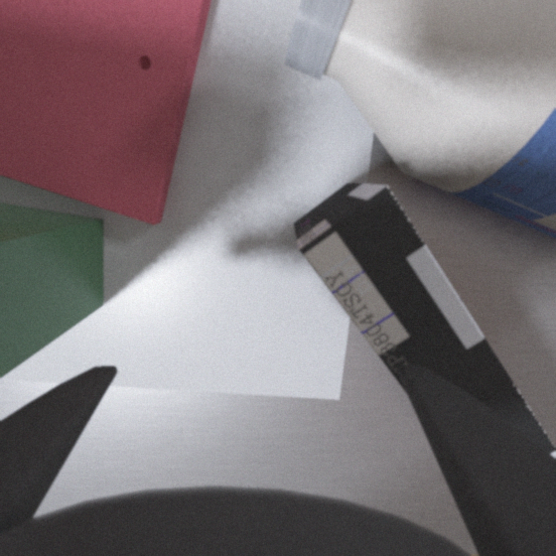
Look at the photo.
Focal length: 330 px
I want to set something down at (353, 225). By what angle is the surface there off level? 0°
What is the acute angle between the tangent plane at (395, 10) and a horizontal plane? 30°
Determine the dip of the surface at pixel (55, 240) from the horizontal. 90°
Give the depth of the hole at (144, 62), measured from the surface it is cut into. 0.3 centimetres
